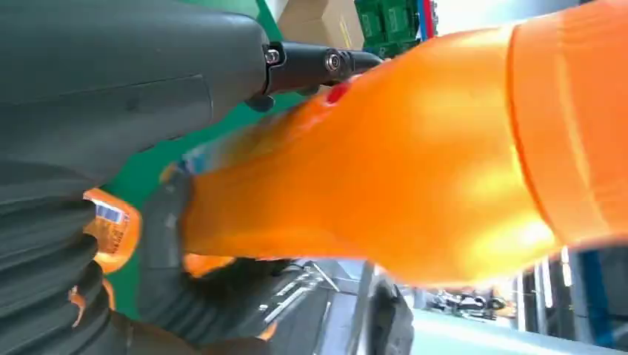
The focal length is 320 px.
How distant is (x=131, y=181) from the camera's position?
0.401 m

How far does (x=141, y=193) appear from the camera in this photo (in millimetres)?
412
